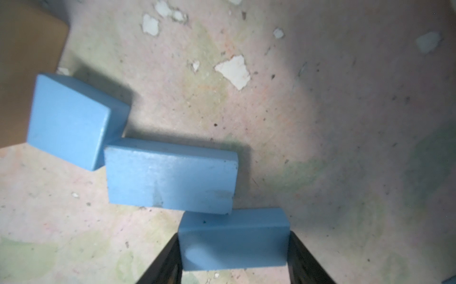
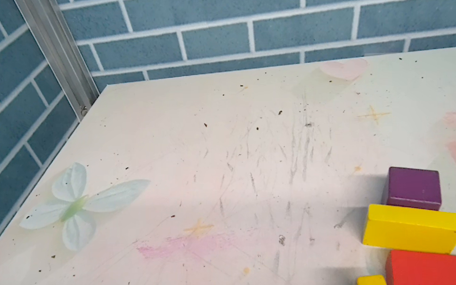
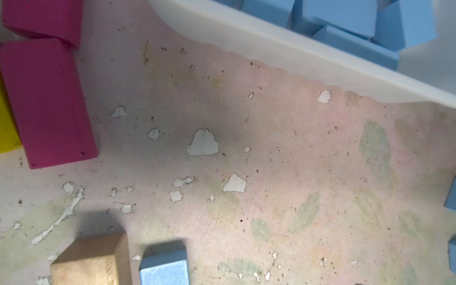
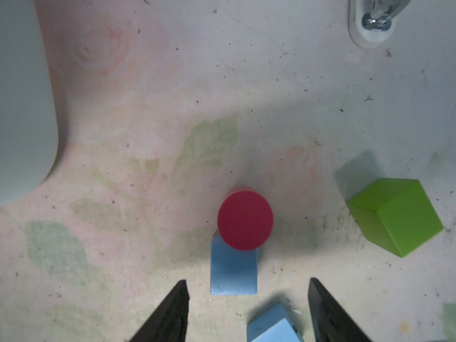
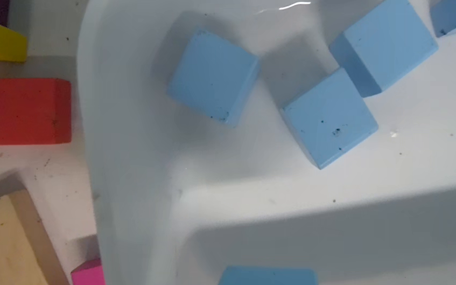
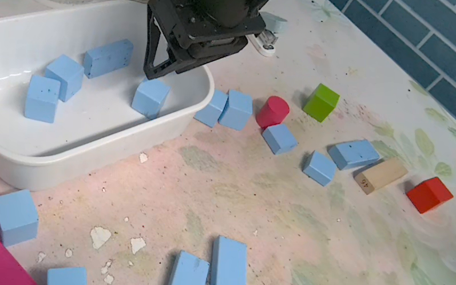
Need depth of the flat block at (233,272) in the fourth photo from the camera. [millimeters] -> Around 115 mm.
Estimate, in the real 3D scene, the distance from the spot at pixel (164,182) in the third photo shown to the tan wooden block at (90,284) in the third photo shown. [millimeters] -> roughly 62 mm
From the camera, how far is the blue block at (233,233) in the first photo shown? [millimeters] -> Roughly 84 mm.
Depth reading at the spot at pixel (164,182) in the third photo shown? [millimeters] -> It's roughly 158 mm from the lens.
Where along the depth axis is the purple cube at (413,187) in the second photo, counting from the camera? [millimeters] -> Roughly 202 mm.
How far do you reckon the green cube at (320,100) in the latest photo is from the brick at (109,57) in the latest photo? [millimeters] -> My estimate is 285 mm.
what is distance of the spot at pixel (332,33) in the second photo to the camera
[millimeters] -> That's 416 mm.
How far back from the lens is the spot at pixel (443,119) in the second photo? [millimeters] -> About 287 mm from the camera.
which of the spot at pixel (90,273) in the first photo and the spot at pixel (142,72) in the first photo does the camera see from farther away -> The spot at pixel (90,273) in the first photo is deeper.
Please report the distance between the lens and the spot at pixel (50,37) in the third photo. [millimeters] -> Its depth is about 135 mm.
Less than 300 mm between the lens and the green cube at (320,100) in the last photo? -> No.
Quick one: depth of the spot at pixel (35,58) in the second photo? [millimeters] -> Depth: 449 mm.
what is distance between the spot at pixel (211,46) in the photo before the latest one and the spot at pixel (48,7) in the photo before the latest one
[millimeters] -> Looks like 93 mm.
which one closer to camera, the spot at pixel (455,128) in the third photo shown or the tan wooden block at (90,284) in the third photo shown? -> Closer: the tan wooden block at (90,284) in the third photo shown
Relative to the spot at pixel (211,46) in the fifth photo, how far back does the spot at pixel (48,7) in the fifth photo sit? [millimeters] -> The gap is 36 mm.
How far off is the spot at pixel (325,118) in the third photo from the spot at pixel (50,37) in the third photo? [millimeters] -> I'd say 178 mm.
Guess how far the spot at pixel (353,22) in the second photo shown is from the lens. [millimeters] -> Roughly 406 mm.
